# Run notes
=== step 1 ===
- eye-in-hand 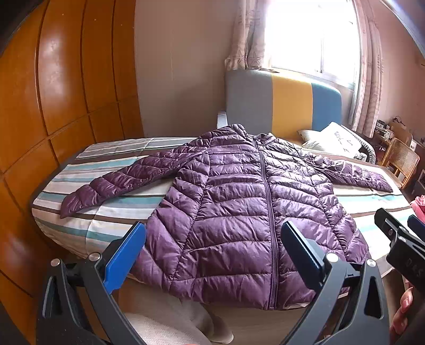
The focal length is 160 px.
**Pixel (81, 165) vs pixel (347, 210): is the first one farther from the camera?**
Yes.

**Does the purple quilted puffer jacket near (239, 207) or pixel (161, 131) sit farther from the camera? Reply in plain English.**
For the purple quilted puffer jacket near (239, 207) versus pixel (161, 131), the deeper object is pixel (161, 131).

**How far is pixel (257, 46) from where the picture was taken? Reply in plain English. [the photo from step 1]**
Pixel (257, 46) appears at a camera distance of 101.5 cm.

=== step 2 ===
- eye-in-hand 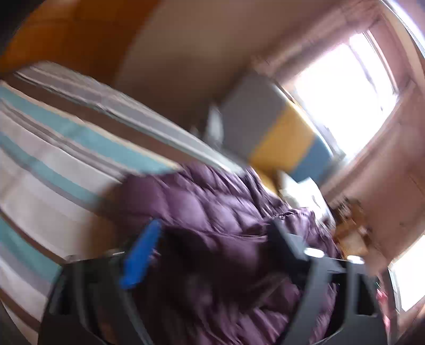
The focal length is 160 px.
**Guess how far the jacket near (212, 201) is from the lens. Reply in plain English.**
Relative to the camera, the jacket near (212, 201) sits at a depth of 22.9 cm.

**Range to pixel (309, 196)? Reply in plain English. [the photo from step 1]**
The depth at pixel (309, 196) is 33.9 cm.

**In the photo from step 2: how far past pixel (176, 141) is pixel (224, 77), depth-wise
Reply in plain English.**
Subtracting the depth of pixel (176, 141) from that of pixel (224, 77) gives 76.3 cm.

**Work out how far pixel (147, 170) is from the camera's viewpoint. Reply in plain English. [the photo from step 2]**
The picture puts pixel (147, 170) at a depth of 24.5 cm.

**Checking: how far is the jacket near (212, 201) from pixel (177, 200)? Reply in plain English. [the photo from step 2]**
In the real scene, the jacket near (212, 201) and pixel (177, 200) are separated by 6.0 cm, point to point.

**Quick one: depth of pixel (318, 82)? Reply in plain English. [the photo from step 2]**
The picture puts pixel (318, 82) at a depth of 109.7 cm.

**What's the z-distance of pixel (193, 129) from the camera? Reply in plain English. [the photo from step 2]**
Relative to the camera, pixel (193, 129) sits at a depth of 99.6 cm.

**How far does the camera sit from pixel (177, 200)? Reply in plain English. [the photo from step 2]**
The distance between the camera and pixel (177, 200) comes out to 18.4 cm.

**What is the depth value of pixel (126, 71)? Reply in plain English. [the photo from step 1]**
Pixel (126, 71) is at a depth of 121.3 cm.

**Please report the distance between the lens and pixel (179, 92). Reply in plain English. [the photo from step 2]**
The depth at pixel (179, 92) is 119.7 cm.

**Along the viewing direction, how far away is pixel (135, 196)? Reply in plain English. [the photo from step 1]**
The depth at pixel (135, 196) is 40.0 cm.

